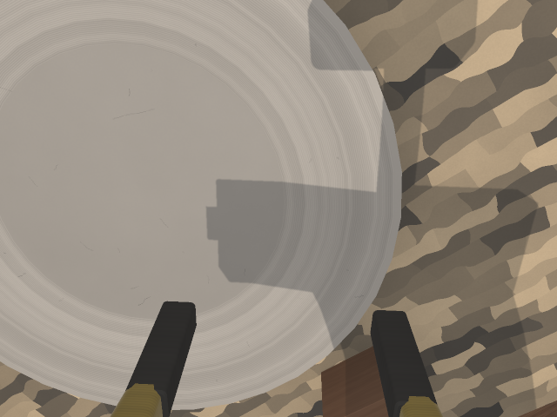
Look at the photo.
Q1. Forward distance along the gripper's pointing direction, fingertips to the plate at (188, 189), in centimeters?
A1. 11.9 centimeters

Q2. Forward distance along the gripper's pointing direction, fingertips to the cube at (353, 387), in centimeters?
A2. 9.7 centimeters

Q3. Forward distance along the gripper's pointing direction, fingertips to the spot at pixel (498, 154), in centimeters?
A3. 12.0 centimeters

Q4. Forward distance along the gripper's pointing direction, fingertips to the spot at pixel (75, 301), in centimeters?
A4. 11.9 centimeters

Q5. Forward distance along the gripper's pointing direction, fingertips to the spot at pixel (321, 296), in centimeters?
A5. 10.8 centimeters

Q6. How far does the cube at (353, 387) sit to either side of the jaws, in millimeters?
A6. 37 millimeters right

